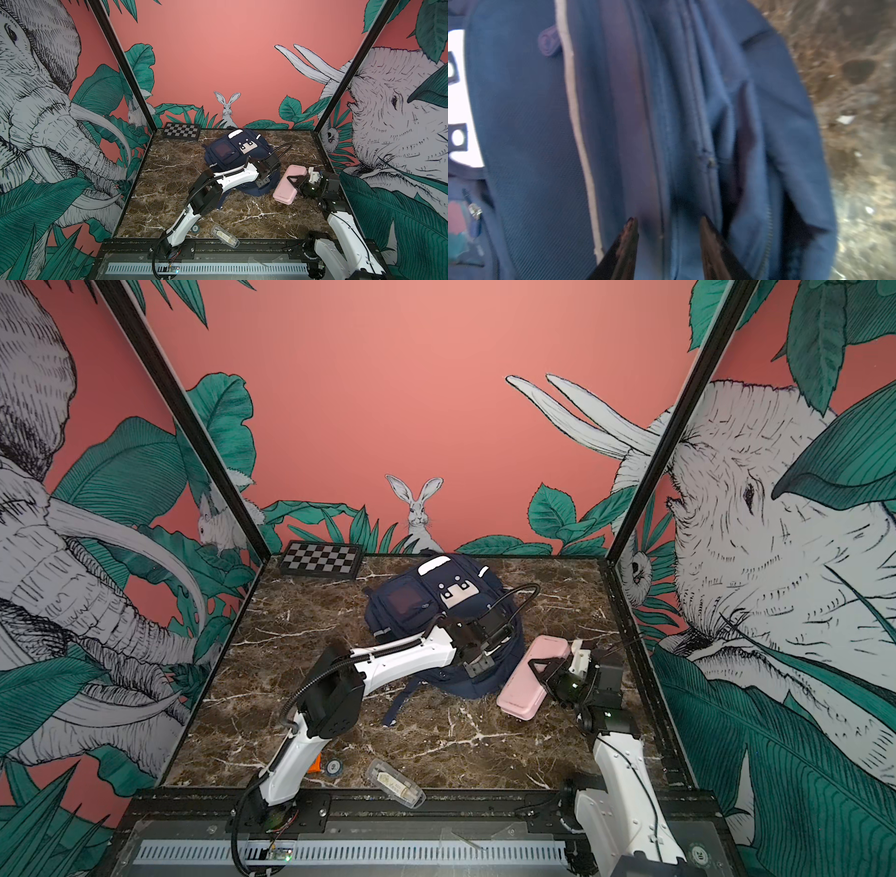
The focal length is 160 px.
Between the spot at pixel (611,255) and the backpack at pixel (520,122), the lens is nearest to the spot at pixel (611,255).
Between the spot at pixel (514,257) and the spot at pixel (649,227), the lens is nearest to the spot at pixel (649,227).
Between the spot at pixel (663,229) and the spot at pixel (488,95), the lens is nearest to the spot at pixel (663,229).
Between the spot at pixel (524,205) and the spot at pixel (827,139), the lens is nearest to the spot at pixel (827,139).
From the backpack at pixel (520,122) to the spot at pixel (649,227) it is 132 mm.
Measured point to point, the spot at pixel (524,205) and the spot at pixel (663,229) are 128 mm apart.
